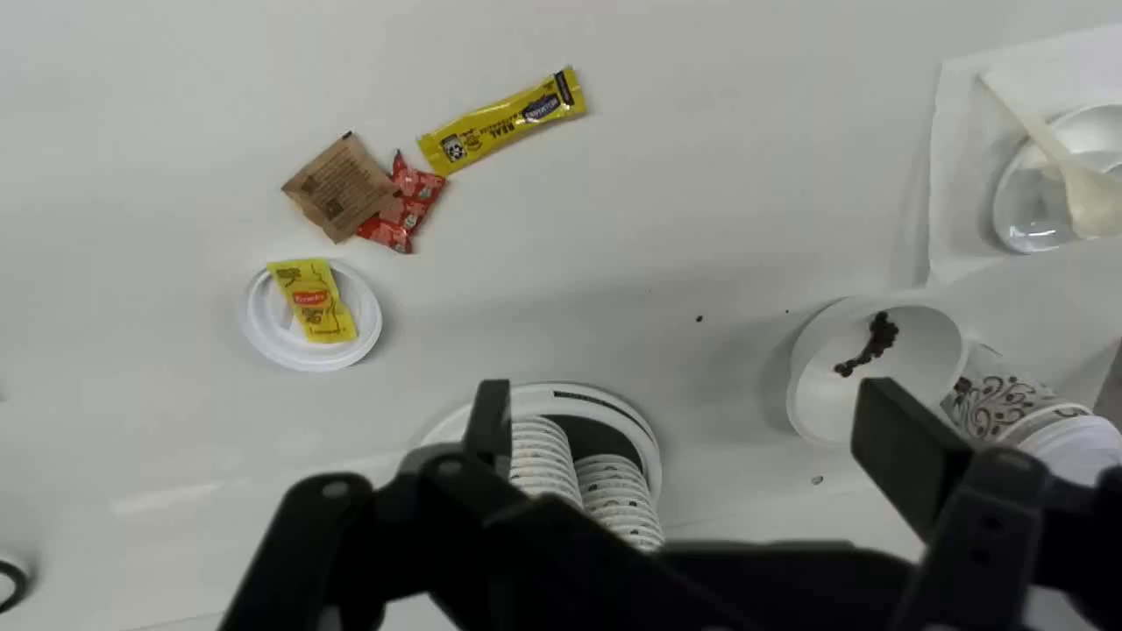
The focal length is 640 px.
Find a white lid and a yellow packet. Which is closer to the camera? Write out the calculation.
White lid: pixel (263, 323), depth: about 45.9 cm
Yellow packet: pixel (503, 121), depth: about 40.4 cm
Comparison: 40.4 < 45.9
Answer: yellow packet
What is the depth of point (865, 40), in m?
0.422
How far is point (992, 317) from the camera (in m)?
0.583
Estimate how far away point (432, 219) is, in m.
0.445
